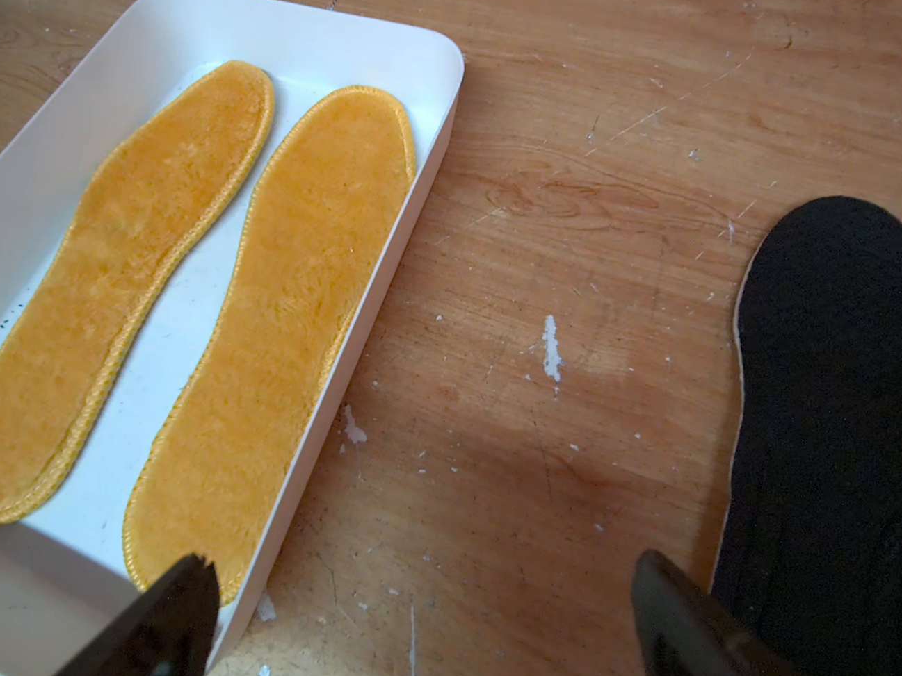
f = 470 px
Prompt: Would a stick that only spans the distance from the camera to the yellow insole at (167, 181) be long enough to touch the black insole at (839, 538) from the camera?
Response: yes

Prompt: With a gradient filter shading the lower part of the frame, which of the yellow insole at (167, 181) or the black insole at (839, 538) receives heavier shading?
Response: the black insole

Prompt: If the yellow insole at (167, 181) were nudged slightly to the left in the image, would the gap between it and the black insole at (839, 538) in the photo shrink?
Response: no

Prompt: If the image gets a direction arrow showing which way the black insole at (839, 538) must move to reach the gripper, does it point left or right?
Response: left

